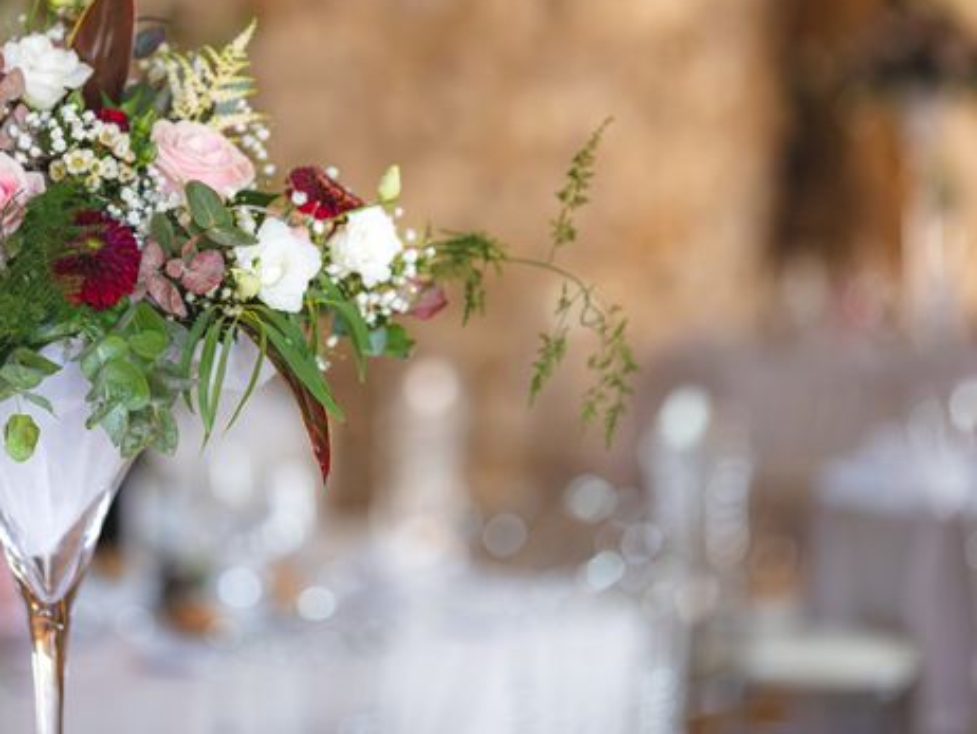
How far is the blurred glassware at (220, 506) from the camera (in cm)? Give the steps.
Opposite edges: (255, 390), (254, 625)
Actual span ≈ 27.4 cm
Apparent span = √((255 − 254)² + (625 − 390)²) = 235 px
Focal length ≈ 3910 px
Depth = focal length × actual span ÷ apparent span = 3910 × 27.4 ÷ 235 = 455.9 cm
